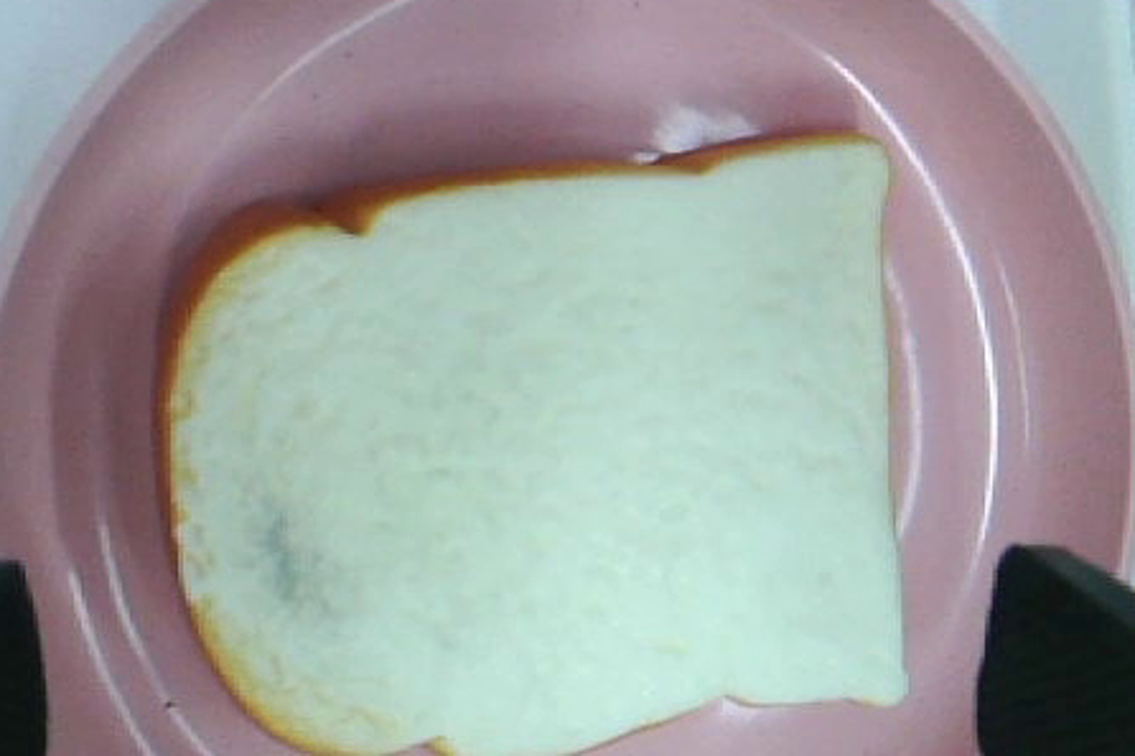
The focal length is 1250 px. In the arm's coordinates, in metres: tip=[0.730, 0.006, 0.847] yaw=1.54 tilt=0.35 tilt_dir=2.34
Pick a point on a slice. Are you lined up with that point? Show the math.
Slice: pixel (530, 439)
Going straight down, the gripper lands at: (366, 446)
Offset right in the picture ~ 0.028 m
Offset up in the picture ~ 0.000 m
Picture right, in the arm's axes = (cos(yaw), sin(yaw)) = (cos(1.54), sin(1.54)) = (0.031, 1.000)
Picture up, in the arm's axes = (-sin(yaw), cos(yaw)) = (-1.000, 0.031)
Move = offset right * picture right + offset up * picture up = 0.028 * (0.031, 1.000) + 0.000 * (-1.000, 0.031) = (0.001, 0.028) m
New position = tip + move = (0.730, 0.006) + (0.001, 0.028) = (0.731, 0.034) m
Length of the move = sqrt(0.001**2 + 0.028**2) = 0.028 m
Lined up (within 0.02 m)? 0.028 >= 0.02, so no
